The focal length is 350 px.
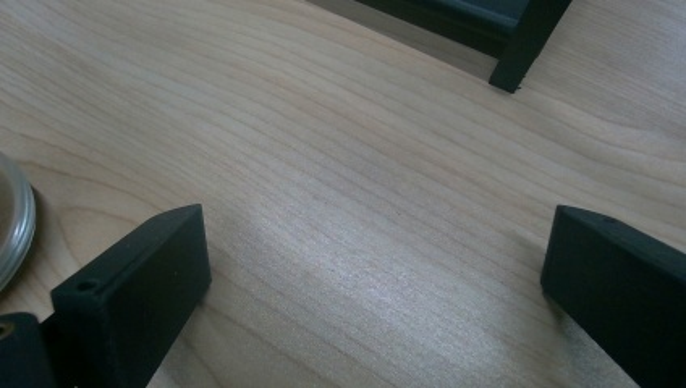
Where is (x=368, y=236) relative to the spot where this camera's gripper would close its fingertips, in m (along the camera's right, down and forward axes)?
(0.000, 0.009, 0.012)

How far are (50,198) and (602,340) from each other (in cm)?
17.7

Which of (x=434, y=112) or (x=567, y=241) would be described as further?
(x=434, y=112)

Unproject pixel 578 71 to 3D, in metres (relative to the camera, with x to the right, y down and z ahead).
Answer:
(0.109, -0.056, 0.161)

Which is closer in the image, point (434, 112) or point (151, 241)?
point (151, 241)

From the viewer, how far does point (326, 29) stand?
173 mm

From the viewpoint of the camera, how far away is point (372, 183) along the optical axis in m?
0.134

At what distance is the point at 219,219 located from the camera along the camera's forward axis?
0.127 meters

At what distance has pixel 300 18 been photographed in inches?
6.98

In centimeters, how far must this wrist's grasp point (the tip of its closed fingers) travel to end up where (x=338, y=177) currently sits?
2.8

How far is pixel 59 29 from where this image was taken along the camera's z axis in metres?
0.174

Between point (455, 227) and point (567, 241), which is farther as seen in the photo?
point (455, 227)

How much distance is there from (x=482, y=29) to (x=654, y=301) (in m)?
0.134

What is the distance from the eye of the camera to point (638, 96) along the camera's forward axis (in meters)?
0.154

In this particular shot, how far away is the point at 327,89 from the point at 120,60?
100 mm

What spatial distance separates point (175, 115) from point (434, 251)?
0.390ft

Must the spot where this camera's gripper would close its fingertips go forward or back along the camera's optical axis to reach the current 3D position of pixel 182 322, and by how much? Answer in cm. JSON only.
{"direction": "back", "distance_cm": 3.0}

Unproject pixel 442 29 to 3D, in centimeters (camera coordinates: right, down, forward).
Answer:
(4.8, -7.9, 17.0)

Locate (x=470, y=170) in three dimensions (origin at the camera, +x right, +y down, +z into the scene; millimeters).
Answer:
(50, -9, 137)

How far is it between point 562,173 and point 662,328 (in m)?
0.086

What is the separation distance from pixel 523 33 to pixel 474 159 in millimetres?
52

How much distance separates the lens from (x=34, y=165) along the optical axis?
138mm

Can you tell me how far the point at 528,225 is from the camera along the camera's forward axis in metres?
0.126

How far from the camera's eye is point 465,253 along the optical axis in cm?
12.2

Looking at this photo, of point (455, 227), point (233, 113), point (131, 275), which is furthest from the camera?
point (233, 113)

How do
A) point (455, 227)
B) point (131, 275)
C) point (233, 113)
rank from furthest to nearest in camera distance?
point (233, 113) → point (455, 227) → point (131, 275)

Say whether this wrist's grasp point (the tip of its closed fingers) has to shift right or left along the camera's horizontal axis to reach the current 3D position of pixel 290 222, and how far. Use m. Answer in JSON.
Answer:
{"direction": "left", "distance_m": 0.028}
